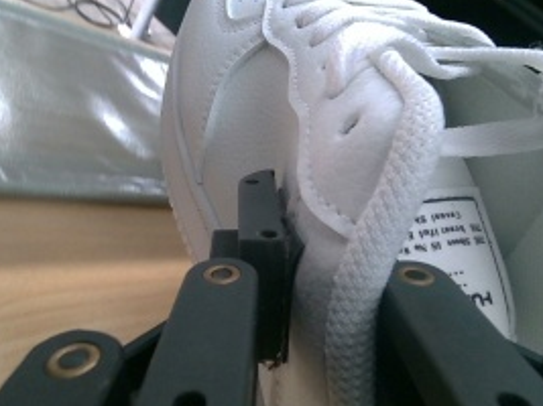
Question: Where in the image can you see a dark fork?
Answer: I can't see the dark fork here.

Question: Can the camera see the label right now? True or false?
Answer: true

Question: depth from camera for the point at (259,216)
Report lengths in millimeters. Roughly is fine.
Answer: The camera is separated from the point at (259,216) by 90 mm.

